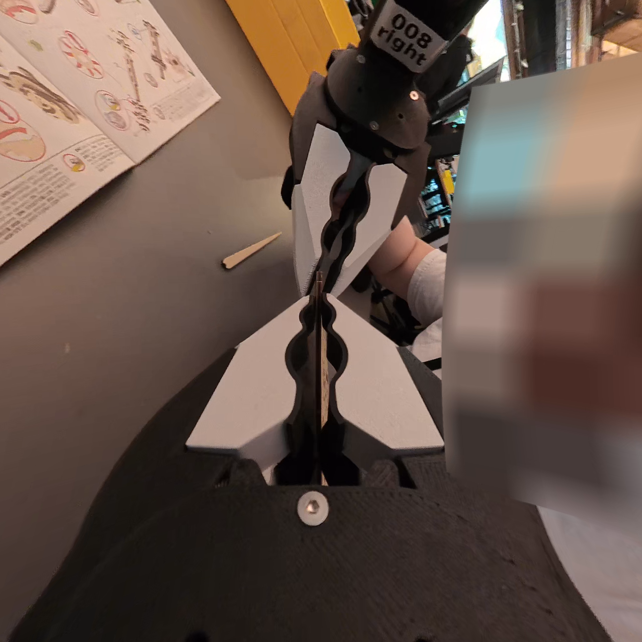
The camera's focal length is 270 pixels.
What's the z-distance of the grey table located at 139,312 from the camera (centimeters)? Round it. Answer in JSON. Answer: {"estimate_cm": 17}
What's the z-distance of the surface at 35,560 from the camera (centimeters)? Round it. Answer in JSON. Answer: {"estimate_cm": 11}
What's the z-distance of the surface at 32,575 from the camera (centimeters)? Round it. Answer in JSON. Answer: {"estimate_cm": 11}
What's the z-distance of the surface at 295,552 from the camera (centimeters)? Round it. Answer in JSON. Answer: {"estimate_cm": 4}
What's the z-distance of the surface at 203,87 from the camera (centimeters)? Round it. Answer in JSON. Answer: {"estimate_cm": 26}
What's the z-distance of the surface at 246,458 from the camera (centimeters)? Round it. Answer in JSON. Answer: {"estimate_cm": 6}
